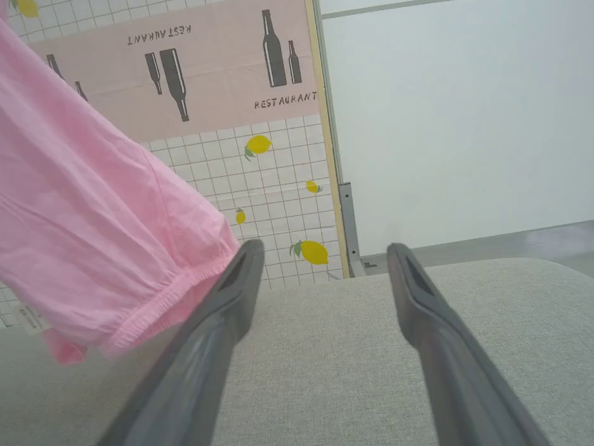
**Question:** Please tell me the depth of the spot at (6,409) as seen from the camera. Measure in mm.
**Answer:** About 333 mm.

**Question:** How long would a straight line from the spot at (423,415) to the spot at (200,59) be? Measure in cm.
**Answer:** They're about 91.8 cm apart.

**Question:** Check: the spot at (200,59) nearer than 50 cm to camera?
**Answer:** nope

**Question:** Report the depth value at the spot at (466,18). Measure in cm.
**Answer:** That's 89.5 cm.

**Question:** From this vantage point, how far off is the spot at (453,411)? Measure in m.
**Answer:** Roughly 0.060 m from the viewpoint.

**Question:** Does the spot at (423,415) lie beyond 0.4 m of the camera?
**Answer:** nope

